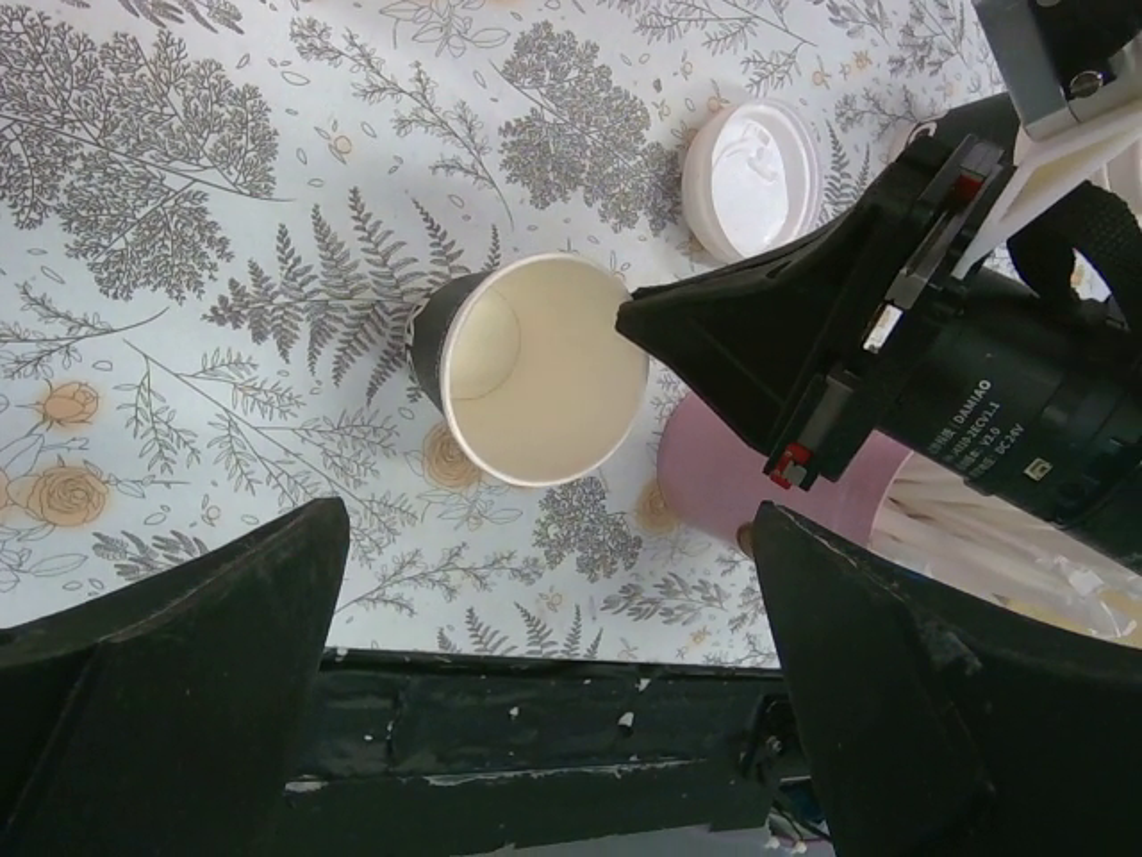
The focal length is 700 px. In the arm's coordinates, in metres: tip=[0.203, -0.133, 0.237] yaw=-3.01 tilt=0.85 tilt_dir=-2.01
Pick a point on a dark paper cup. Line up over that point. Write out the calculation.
Dark paper cup: at (521, 357)
Going straight down, the gripper lands at: (315, 396)
Offset right in the image ≈ 0.083 m
Offset up in the image ≈ 0.019 m
Image right, in the arm's axes = (cos(yaw), sin(yaw)) = (cos(-3.01), sin(-3.01)) = (-0.991, -0.131)
Image up, in the arm's axes = (-sin(yaw), cos(yaw)) = (0.131, -0.991)
Move = offset right × image right + offset up × image up = 0.083 × (-0.991, -0.131) + 0.019 × (0.131, -0.991) = (-0.080, -0.030) m
New position = tip + move = (0.203, -0.133) + (-0.080, -0.030) = (0.123, -0.163) m
Distance to move = √((-0.080)² + (-0.030)²) = 0.085 m
Already lined up (within 0.02 m)? 0.085 ≥ 0.02, so no
